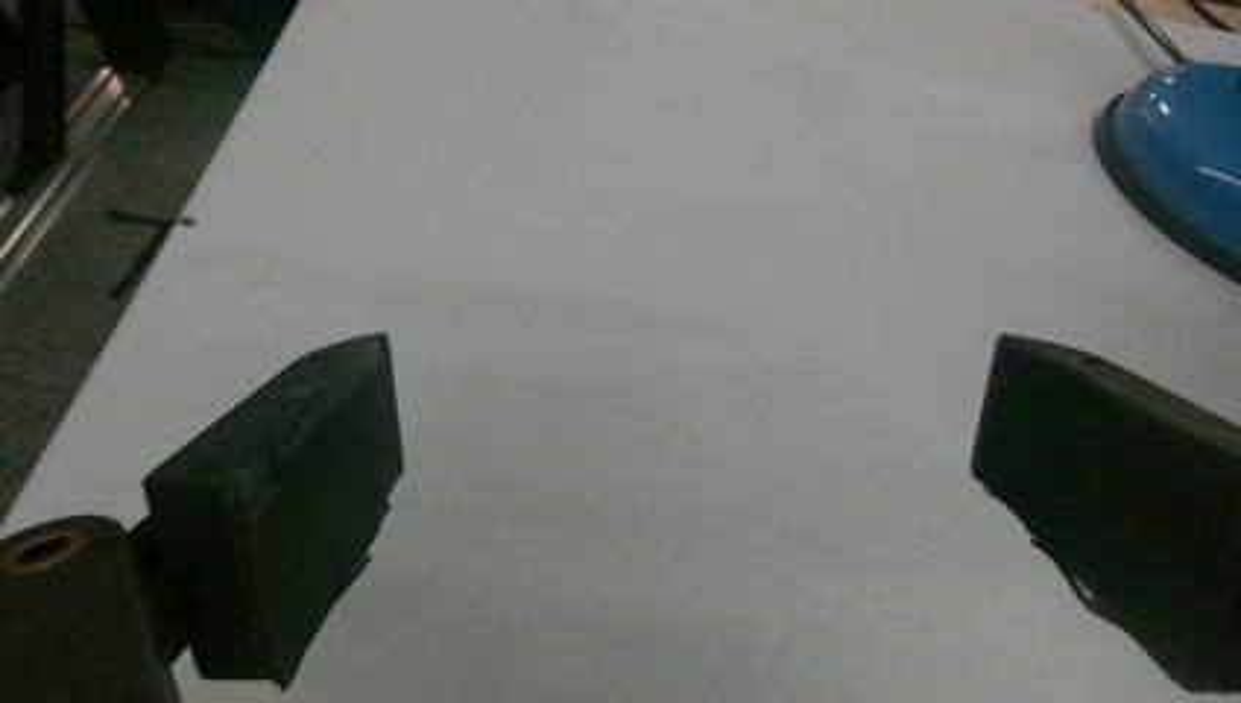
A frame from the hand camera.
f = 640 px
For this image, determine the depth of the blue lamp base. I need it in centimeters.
25.1

